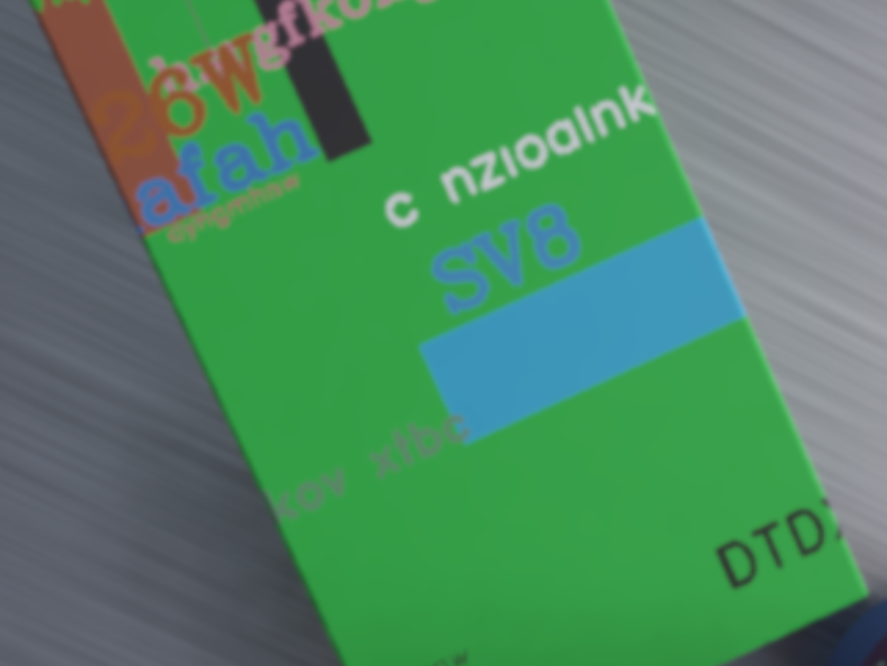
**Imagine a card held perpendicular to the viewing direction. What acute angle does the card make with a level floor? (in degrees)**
About 2°

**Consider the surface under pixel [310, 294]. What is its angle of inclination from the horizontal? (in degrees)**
About 0°

